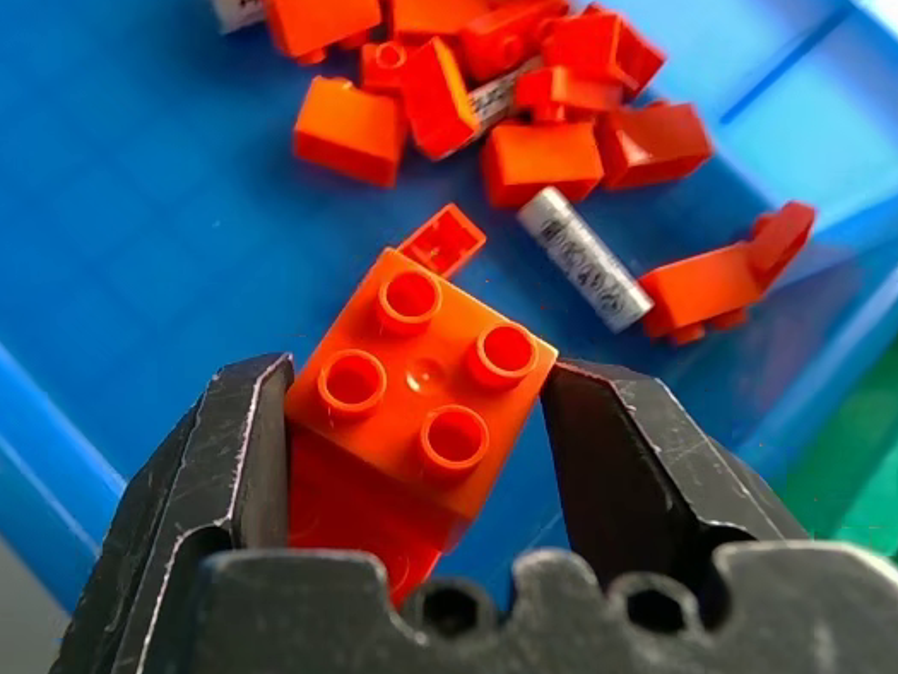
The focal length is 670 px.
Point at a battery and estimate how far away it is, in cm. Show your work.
Position in the image: (578, 254)
Endpoints: (532, 198), (637, 320)
Apparent size = √((637 − 532)² + (320 − 198)²) = 161 px
Real size ≈ 4.6 cm
Depth = focal length × real size ÷ apparent size = 670 × 4.6 ÷ 161 = 19.1 cm
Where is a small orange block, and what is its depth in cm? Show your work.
Position in the image: (442, 117)
Endpoints: (406, 109), (466, 88)
Apparent size = √((466 − 406)² + (109 − 88)²) = 64 px
Real size ≈ 1.7 cm
Depth = focal length × real size ÷ apparent size = 670 × 1.7 ÷ 64 = 17.8 cm
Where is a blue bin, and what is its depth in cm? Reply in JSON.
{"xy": [81, 223], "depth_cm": 18.4}
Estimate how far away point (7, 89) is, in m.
0.191
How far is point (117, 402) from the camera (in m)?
0.173
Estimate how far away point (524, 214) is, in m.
0.197
